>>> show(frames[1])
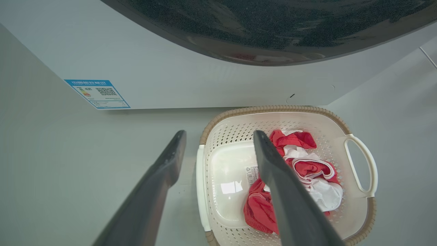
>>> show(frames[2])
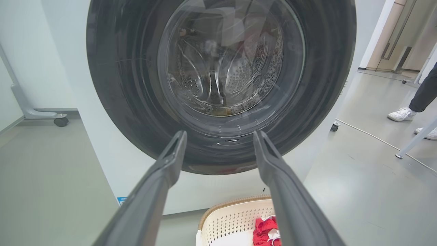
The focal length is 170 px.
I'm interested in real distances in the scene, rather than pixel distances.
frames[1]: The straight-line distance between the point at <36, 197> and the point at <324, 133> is 55.2cm.
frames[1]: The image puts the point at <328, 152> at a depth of 32.4cm.
